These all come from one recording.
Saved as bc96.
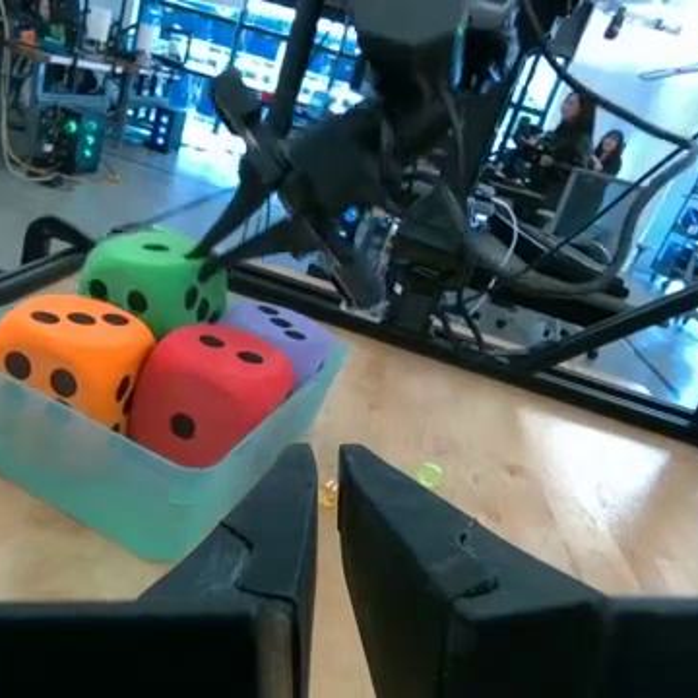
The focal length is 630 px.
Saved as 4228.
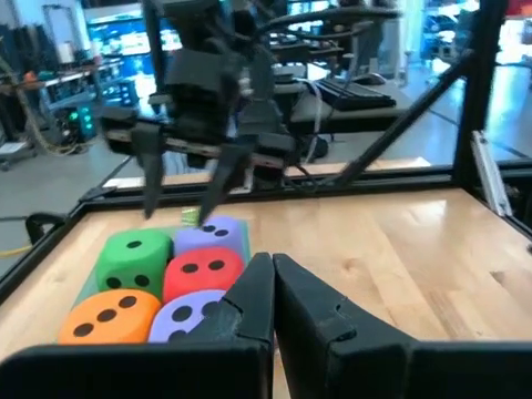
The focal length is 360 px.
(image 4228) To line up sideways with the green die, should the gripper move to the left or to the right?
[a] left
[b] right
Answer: a
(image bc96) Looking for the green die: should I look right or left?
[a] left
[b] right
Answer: a
